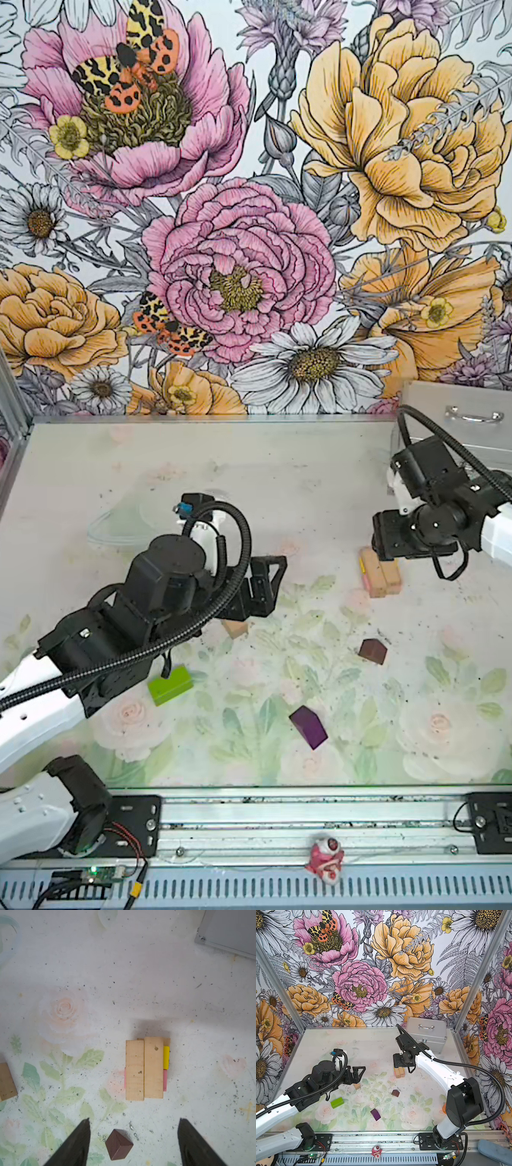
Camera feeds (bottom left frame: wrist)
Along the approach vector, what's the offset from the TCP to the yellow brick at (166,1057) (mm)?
approx. 106 mm
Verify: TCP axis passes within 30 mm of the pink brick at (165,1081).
no
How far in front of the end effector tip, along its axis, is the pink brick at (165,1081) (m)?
approx. 0.096 m
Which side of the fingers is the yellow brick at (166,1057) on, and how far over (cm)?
right 4.6 cm
